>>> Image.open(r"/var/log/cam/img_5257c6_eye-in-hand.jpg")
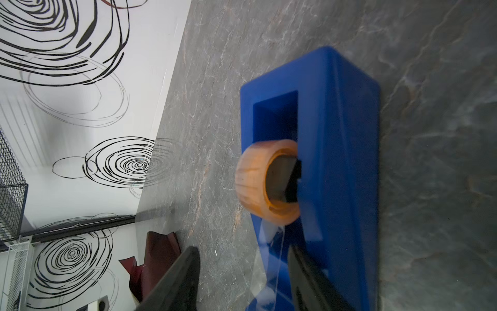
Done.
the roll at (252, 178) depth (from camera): 0.086 m.
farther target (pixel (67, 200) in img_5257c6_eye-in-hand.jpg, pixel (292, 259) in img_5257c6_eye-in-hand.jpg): Pixel (67, 200) in img_5257c6_eye-in-hand.jpg.
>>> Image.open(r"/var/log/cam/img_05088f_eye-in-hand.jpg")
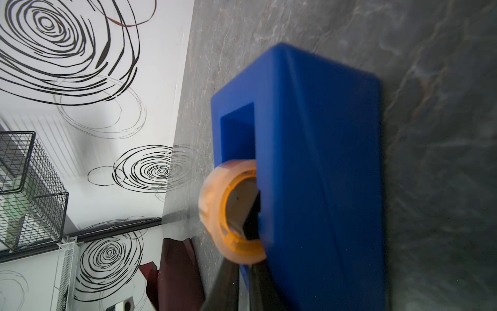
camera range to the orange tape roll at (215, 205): 0.072 m.
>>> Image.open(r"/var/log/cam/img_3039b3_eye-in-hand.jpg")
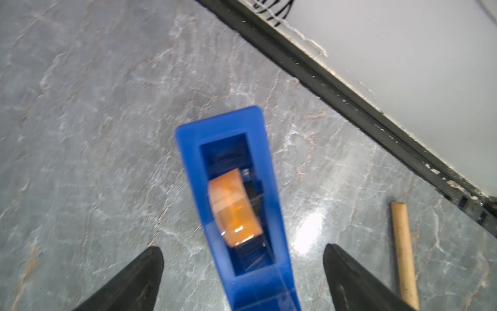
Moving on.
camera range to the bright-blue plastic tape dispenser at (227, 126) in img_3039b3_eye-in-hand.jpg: 0.110 m.
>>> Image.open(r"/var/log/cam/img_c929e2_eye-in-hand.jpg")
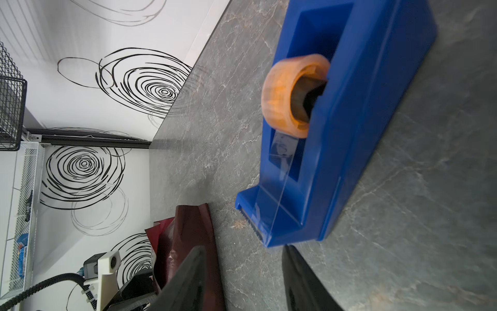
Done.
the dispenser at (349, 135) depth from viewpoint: 0.098 m.
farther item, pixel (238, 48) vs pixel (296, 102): Pixel (238, 48).
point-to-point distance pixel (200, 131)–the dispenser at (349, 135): 0.316 m.
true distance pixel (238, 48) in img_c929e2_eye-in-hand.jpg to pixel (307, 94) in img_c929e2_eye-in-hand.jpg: 0.215 m.
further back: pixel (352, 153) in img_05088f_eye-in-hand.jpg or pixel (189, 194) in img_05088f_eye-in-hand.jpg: Pixel (189, 194) in img_05088f_eye-in-hand.jpg.
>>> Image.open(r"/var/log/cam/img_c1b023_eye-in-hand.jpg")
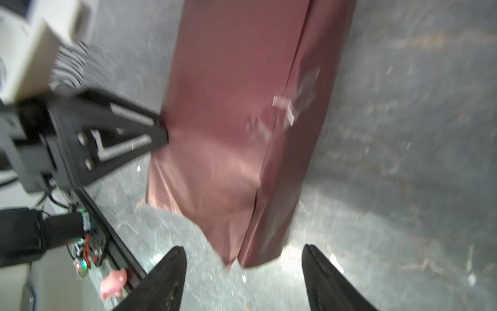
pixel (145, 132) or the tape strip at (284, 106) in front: The tape strip at (284, 106).
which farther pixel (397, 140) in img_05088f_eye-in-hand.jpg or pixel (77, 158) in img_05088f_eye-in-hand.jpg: Pixel (77, 158) in img_05088f_eye-in-hand.jpg.
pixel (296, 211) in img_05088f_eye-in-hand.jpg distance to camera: 0.057 m.
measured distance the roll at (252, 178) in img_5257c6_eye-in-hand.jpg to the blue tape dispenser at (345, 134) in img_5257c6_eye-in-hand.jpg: 0.045 m.
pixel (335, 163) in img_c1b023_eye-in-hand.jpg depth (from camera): 0.167 m.
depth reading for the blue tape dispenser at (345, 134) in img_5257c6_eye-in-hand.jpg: 0.076 m.
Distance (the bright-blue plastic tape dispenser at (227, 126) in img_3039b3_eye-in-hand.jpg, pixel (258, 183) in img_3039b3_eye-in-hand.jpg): 0.039 m.
